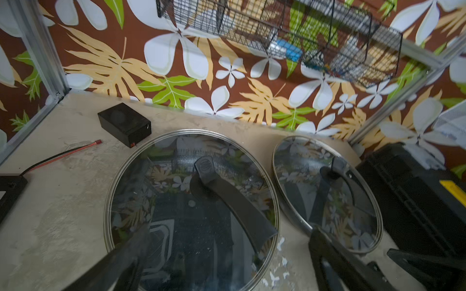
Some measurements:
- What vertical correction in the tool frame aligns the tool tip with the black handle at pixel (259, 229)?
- down by 9.3 centimeters
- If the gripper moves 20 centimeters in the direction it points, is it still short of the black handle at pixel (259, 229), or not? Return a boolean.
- false
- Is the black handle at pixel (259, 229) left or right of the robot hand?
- right
